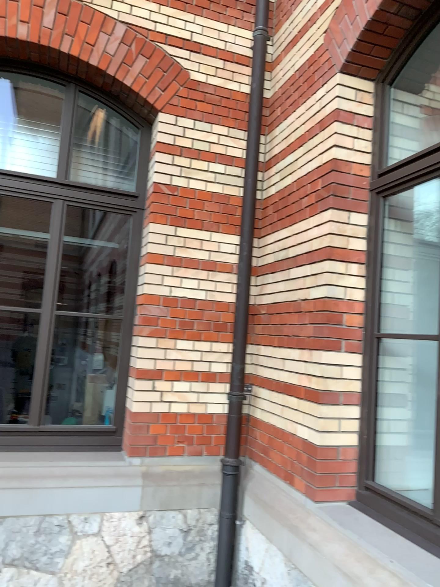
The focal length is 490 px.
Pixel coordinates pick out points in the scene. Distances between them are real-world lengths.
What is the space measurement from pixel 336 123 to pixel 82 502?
107 inches

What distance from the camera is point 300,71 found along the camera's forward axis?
3.20 m

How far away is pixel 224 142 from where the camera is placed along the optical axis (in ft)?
11.7

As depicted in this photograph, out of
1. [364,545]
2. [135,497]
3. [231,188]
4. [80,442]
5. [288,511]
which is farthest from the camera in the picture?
[231,188]

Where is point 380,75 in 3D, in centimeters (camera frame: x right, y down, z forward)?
(90, -119, 273)

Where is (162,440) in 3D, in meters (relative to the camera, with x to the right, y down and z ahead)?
(-0.38, 1.02, 3.26)

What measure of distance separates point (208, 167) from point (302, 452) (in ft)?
6.62

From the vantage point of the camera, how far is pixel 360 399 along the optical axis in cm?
264

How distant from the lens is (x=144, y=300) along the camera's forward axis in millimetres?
3314

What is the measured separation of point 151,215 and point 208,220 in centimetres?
40

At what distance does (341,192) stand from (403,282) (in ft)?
2.18

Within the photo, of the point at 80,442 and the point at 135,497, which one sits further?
the point at 80,442

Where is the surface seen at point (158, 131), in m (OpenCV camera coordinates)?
(-0.43, -1.10, 3.43)

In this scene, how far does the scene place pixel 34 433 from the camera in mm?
3211

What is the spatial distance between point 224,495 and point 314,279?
1572mm

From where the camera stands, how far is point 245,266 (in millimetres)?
3357

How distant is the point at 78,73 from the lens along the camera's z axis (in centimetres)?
332

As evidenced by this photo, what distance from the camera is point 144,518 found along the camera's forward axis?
307 cm

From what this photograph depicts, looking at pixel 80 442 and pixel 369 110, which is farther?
pixel 80 442

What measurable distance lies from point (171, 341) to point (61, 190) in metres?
1.30

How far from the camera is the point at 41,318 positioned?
3.29 m

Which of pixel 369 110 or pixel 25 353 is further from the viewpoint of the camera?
pixel 25 353

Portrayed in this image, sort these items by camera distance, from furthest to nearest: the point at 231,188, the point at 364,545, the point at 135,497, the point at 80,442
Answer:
the point at 231,188 > the point at 80,442 > the point at 135,497 > the point at 364,545
